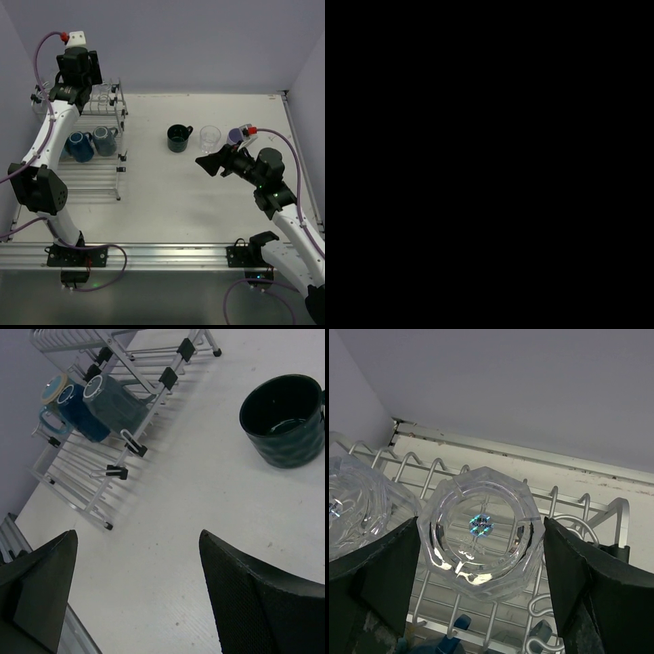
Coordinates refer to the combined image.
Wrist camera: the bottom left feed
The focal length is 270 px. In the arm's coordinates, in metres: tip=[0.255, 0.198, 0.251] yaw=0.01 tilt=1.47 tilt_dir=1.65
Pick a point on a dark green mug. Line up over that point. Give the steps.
Dark green mug: pixel (286, 420)
Where the gripper would land: (260, 598)
Gap right in the image ≈ 0.094 m
Gap up in the image ≈ 0.223 m
Image right, in the arm's axes = (cos(yaw), sin(yaw)) = (cos(0.01), sin(0.01)) = (1.000, 0.010)
Image up, in the arm's axes = (-sin(yaw), cos(yaw)) = (-0.010, 1.000)
Move = gap right · image right + gap up · image up = 0.094 · (1.000, 0.010) + 0.223 · (-0.010, 1.000) = (0.092, 0.224) m
Target = tip + move = (0.255, 0.198) + (0.092, 0.224) = (0.347, 0.422) m
Distance to move = √(0.092² + 0.224²) = 0.242 m
Lined up before moving (within 0.02 m)? 0.242 ≥ 0.02, so no
